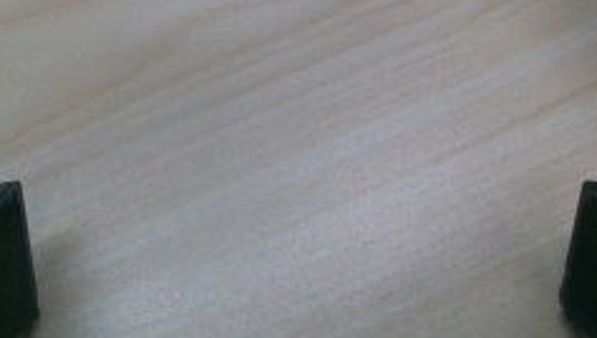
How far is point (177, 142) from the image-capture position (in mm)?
112

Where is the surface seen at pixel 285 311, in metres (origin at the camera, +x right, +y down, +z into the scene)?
(-0.003, 0.026, 0.099)

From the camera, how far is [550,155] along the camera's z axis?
119 millimetres

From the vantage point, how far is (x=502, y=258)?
0.354 feet

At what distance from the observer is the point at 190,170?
0.110 meters

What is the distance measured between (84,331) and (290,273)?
0.127 ft

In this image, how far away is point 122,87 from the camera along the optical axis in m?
0.117

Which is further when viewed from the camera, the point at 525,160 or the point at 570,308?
the point at 525,160

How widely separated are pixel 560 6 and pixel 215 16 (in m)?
0.083

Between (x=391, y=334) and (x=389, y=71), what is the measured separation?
57 millimetres

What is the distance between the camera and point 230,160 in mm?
111

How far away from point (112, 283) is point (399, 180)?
0.196 ft

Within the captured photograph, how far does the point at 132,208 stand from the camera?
0.105 m

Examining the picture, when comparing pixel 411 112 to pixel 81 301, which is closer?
pixel 81 301

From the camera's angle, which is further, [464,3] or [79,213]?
[464,3]

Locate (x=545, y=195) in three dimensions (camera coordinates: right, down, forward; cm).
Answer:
(4.9, 0.5, 11.4)

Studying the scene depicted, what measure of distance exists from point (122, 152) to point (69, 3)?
43 millimetres

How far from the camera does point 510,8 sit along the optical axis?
5.34 inches

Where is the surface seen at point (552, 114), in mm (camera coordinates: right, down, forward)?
(54, -12, 123)

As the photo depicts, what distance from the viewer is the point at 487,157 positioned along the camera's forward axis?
11.7 cm
